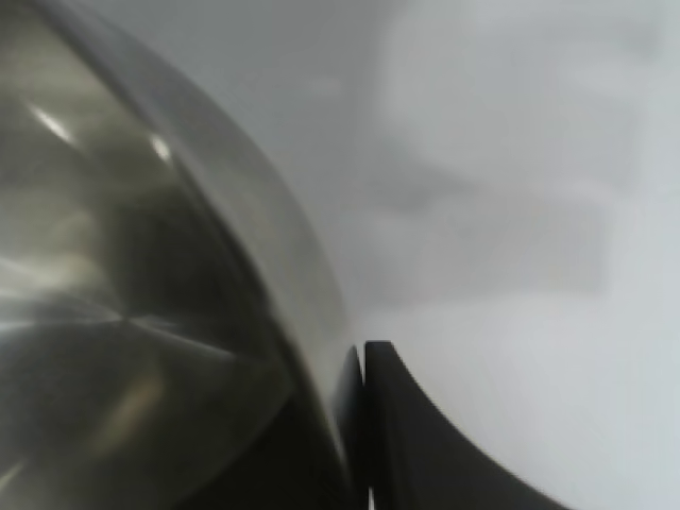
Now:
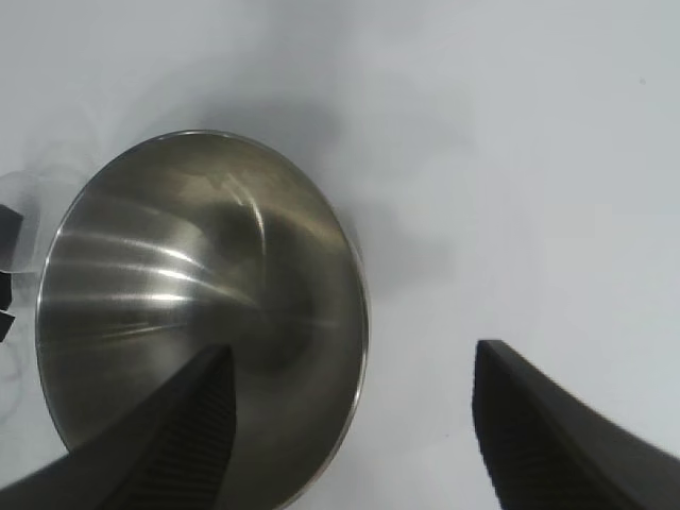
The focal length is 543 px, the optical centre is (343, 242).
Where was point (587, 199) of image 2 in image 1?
out of view
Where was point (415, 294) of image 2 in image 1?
[553, 289]
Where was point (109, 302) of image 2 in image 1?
out of view
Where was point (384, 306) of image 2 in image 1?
[474, 311]
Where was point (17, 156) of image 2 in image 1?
out of view
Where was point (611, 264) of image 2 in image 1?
out of view
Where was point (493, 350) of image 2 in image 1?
on the gripper
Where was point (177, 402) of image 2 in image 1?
on the gripper
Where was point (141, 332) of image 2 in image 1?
out of view
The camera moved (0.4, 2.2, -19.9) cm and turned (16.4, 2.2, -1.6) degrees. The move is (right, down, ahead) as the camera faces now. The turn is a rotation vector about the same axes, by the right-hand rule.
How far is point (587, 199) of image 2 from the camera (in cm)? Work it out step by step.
Match in image 1: out of view, so can't triangulate
Depth by eye ~ 31.5 cm
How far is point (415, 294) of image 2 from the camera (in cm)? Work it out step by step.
Match in image 1: (553, 289)
Lens distortion: small
Corrected for the turn = (553, 289) rotated by (-16.4, -2.2, 1.6) degrees = (539, 458)
Shift in y = 458 - 294 = 164 px
Pixels from centre = 458 - 242 = 216 px
Depth = (focal length * move down - pixels from centre * move ahead) / shift = (543 * 2.2 - 216 * (-19.9)) / 164 = (1194.6 - (-4298.4)) / 164 = 5493 / 164 = 33.5 cm
